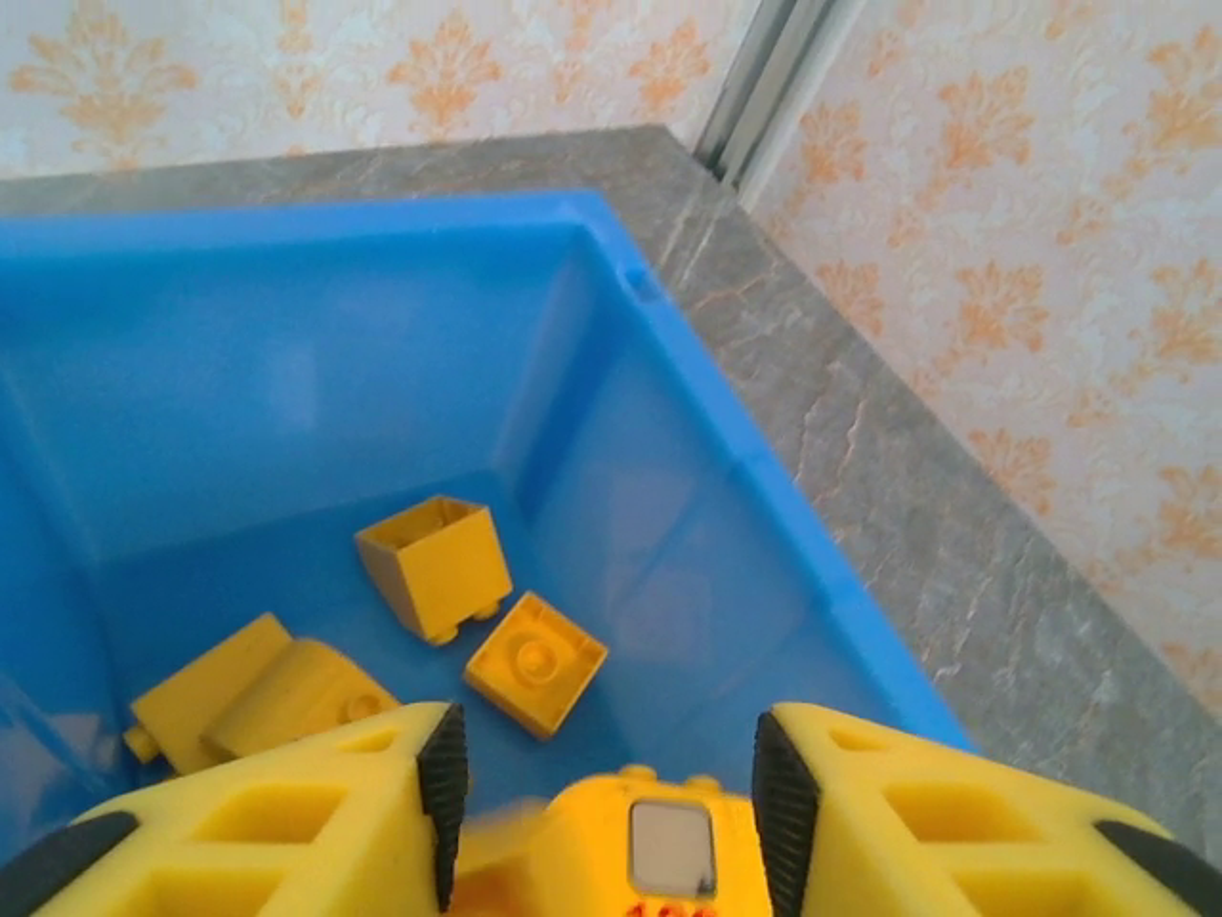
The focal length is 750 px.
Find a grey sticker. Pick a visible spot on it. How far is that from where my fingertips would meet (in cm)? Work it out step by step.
Where the fingertips would meet: at (611, 738), depth ~ 9.4 cm
Grey sticker: at (650, 839), depth ~ 15.9 cm
Ahead = object depth - fingertip depth = 15.9 - 9.4 = 6.5 cm
Right of the fingertips ~ 0.9 cm
Down from the fingertips ~ 4.6 cm
Distance = sqrt(ahead**2 + right**2 + down**2) = sqrt(6.5**2 + 0.9**2 + 4.6**2) = 8.0 cm
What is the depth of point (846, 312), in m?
0.478
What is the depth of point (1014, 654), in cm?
30.4
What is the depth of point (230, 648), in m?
0.191
